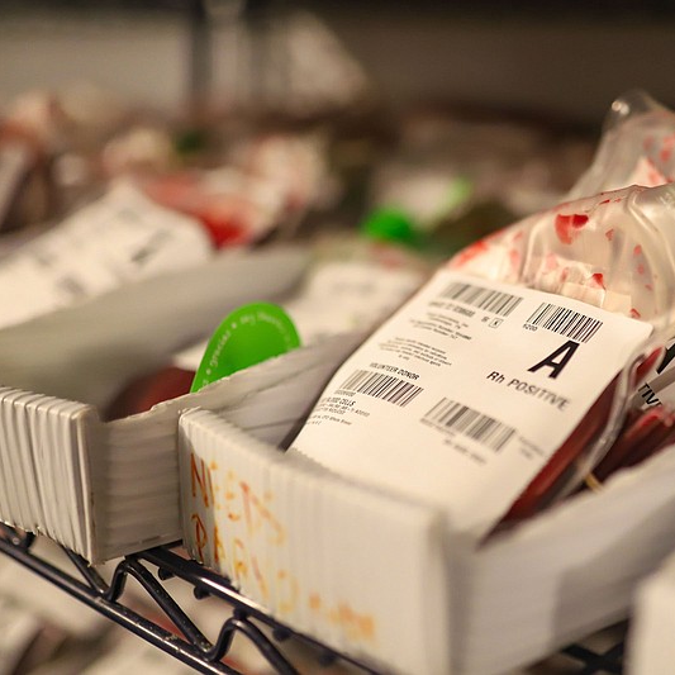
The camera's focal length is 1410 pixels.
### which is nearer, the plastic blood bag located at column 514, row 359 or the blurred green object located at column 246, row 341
The plastic blood bag

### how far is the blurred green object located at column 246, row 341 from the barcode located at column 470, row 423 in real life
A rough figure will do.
5 in

